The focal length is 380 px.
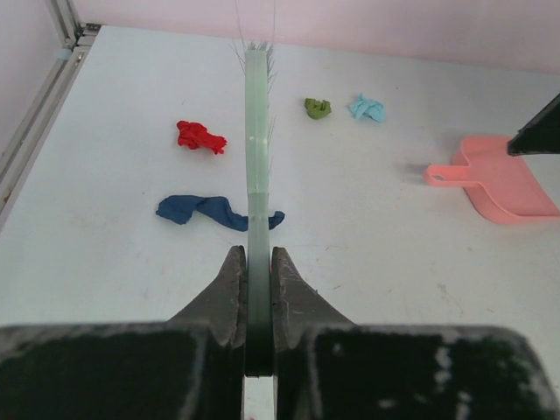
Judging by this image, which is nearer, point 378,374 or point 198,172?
point 378,374

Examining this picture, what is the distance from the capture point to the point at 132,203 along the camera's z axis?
1.458 ft

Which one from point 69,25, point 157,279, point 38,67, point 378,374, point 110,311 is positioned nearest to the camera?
point 378,374

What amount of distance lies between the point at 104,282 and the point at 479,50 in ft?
2.291

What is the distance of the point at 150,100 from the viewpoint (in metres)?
0.540

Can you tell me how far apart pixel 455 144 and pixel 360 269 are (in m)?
0.269

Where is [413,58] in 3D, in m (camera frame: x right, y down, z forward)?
(0.238, -0.271, 0.675)

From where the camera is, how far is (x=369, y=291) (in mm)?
418

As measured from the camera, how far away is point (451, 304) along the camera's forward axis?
0.422 metres

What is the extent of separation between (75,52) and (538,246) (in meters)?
0.744

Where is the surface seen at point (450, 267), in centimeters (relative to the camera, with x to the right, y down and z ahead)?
(20.1, 6.8, 44.9)

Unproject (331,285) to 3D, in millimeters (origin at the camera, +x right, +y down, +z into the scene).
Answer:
(56, 84, 417)

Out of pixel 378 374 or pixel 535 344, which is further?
pixel 535 344

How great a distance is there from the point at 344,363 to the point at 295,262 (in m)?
0.398

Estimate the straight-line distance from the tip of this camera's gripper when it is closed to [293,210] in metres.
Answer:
0.317

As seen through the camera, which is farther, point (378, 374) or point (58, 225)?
point (58, 225)

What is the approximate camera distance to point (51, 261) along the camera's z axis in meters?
0.394

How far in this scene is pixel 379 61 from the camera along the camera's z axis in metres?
0.655

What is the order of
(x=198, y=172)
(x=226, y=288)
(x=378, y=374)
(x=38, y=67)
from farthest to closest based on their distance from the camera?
(x=38, y=67)
(x=198, y=172)
(x=226, y=288)
(x=378, y=374)

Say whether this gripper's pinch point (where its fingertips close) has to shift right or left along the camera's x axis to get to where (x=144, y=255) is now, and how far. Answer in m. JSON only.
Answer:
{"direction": "left", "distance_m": 0.143}

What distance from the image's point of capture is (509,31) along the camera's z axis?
0.636 m

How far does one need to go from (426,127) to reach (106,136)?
46.4cm

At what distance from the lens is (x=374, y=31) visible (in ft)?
2.091

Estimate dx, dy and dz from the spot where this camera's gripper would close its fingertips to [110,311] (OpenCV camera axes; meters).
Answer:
(-0.165, 0.084, 0.224)

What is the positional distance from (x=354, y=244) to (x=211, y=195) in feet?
0.603

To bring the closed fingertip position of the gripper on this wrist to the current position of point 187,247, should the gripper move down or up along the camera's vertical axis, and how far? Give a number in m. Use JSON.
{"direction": "down", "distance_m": 0.024}

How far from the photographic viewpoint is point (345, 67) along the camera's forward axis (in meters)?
0.634
